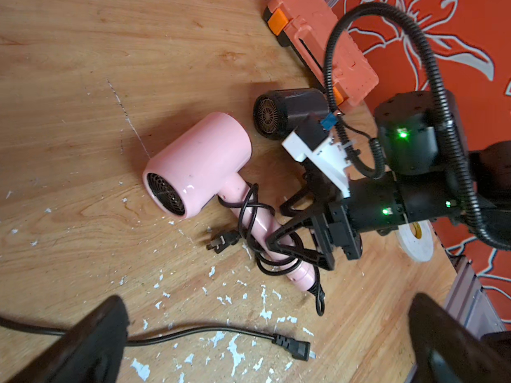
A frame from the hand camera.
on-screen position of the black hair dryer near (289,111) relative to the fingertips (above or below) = Above
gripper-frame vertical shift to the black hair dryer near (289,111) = Down: 2 inches
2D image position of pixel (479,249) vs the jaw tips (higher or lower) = Higher
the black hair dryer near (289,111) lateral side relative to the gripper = Right
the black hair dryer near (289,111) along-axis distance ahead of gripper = 13 inches
